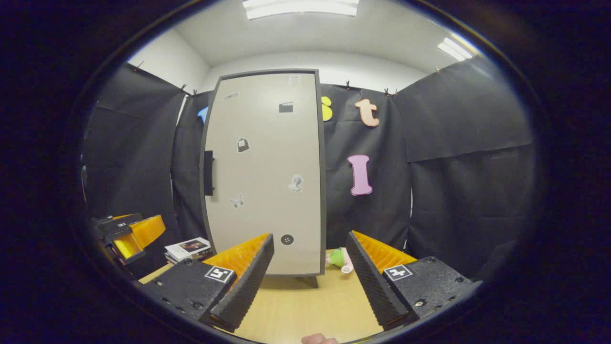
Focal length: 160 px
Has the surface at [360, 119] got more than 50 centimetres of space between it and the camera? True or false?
True.
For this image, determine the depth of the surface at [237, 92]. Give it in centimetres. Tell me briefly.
I'd say 42.5 centimetres.
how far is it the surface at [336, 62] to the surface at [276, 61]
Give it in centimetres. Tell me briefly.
Approximately 62.7 centimetres.
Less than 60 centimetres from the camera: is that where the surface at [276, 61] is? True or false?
False.
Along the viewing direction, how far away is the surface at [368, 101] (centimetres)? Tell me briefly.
106.3 centimetres or so.
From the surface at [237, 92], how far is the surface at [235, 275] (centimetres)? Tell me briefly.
roughly 57.2 centimetres
